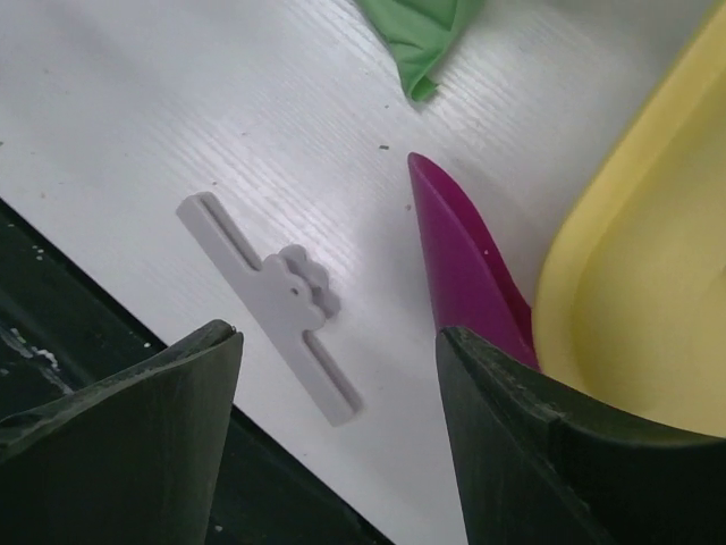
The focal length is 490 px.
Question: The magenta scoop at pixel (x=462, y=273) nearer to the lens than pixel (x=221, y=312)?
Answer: Yep

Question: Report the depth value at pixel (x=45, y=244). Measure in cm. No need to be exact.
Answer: Approx. 29 centimetres

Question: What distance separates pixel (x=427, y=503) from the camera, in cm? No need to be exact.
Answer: Approx. 28 centimetres

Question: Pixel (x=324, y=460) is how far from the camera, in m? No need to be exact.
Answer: Approx. 0.29 metres

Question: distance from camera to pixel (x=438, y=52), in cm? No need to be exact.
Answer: Approx. 22 centimetres

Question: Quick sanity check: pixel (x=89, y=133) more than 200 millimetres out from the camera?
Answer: Yep

